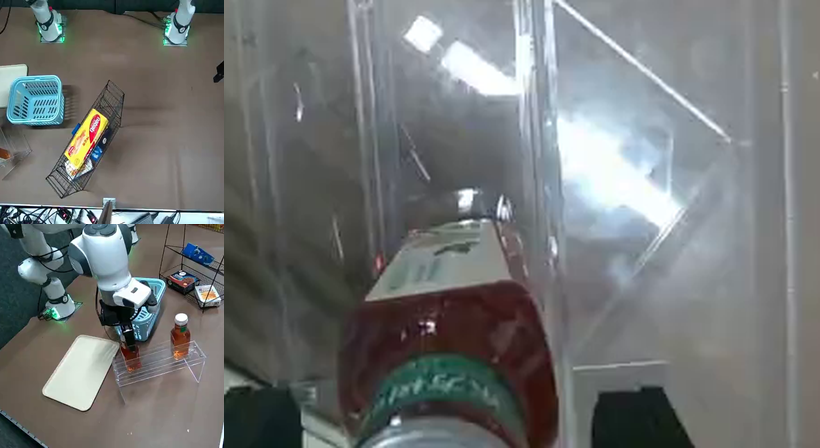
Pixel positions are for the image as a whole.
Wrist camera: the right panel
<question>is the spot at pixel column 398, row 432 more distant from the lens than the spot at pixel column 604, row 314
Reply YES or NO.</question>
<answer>NO</answer>
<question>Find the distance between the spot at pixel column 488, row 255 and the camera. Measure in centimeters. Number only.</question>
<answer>23.7</answer>
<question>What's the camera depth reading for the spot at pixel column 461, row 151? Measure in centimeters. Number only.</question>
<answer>38.7</answer>
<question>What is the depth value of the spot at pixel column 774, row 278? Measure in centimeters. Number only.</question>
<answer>40.9</answer>
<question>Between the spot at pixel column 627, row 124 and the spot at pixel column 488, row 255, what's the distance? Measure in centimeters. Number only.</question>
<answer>18.2</answer>
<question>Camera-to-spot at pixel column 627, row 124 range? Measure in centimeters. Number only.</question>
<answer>39.0</answer>
